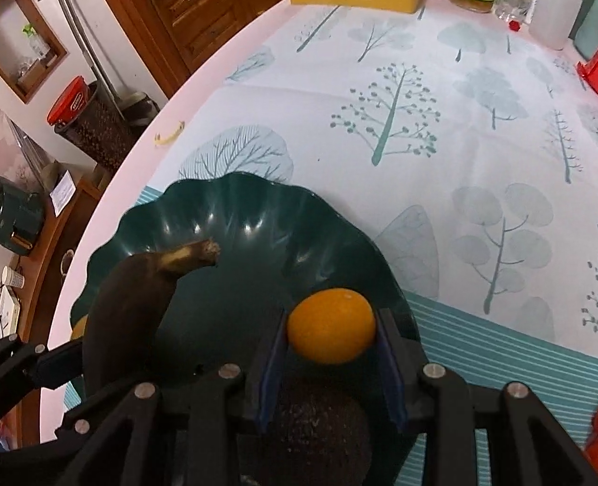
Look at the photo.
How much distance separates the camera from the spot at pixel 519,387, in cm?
5.8
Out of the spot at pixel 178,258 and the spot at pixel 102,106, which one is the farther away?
spot at pixel 102,106
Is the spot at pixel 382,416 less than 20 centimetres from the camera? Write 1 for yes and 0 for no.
1
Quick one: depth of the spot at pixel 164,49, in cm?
76.8
